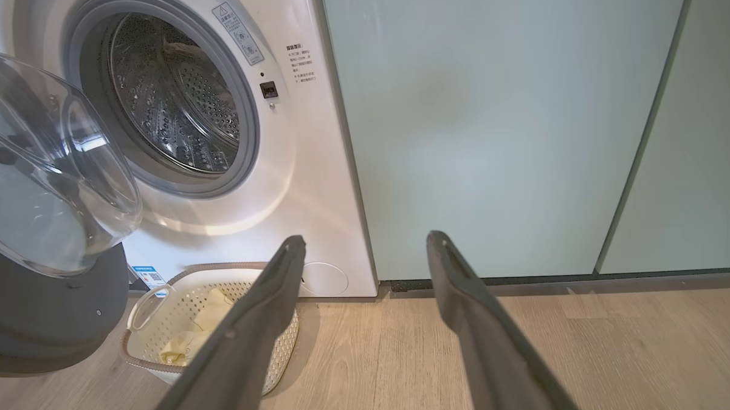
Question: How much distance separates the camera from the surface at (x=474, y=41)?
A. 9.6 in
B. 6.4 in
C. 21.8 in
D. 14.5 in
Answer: D.

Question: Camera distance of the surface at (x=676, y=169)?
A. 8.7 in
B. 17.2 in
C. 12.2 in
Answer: B.

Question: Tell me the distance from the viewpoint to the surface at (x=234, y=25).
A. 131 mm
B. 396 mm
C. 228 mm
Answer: B.

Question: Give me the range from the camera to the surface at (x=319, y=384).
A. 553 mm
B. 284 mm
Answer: A.

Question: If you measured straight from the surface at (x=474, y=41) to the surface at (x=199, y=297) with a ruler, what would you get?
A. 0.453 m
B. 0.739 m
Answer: B.

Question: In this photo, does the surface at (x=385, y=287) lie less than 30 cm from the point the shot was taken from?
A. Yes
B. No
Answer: B.

